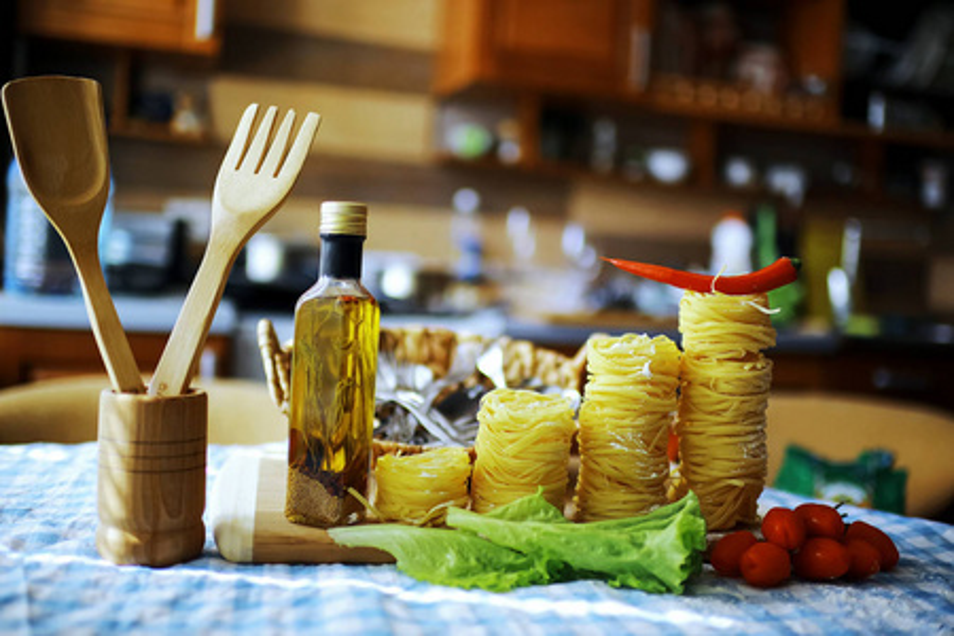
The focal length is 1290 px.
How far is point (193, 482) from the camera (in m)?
0.762
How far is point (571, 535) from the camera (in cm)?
75.7
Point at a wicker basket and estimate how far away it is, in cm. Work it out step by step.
Location: (429, 357)
Opposite edges: (263, 361), (581, 361)
Size in the image = 581 − 263 = 318 px
Physical size ≈ 25.6 cm
Distance = focal length × physical size / size in the image = 1290 × 25.6 / 318 = 103.8 cm
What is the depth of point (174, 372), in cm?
75.5
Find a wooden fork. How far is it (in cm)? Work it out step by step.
Location: (234, 230)
Opposite edges: (162, 393), (289, 111)
Size in the image = √((289 − 162)² + (393 − 111)²) = 309 px
Physical size ≈ 18.4 cm
Distance = focal length × physical size / size in the image = 1290 × 18.4 / 309 = 76.8 cm
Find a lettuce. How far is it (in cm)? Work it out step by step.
Location: (545, 548)
Opposite edges: (329, 531), (702, 548)
Size in the image = √((702 − 329)² + (548 − 531)²) = 373 px
Physical size ≈ 21.9 cm
Distance = focal length × physical size / size in the image = 1290 × 21.9 / 373 = 75.7 cm
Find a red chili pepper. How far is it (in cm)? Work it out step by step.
Location: (717, 283)
Opposite edges: (603, 259), (796, 278)
Size in the image = √((796 − 603)² + (278 − 259)²) = 194 px
Physical size ≈ 12.7 cm
Distance = focal length × physical size / size in the image = 1290 × 12.7 / 194 = 84.4 cm
